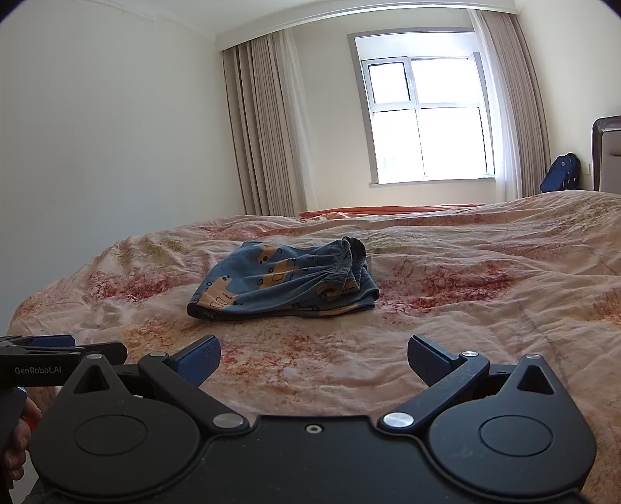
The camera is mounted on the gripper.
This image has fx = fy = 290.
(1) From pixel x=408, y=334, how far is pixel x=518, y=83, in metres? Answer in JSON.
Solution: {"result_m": 2.97}
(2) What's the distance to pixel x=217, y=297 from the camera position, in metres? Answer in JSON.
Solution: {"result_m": 0.33}
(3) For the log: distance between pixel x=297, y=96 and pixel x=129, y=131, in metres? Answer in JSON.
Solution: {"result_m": 1.61}
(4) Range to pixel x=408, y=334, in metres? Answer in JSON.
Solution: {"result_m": 0.25}
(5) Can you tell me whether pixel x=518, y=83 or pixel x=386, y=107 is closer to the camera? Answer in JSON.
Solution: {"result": "pixel x=518, y=83"}
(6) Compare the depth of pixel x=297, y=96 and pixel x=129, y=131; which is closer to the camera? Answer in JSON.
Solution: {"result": "pixel x=129, y=131"}
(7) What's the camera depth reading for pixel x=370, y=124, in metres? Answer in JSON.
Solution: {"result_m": 2.49}
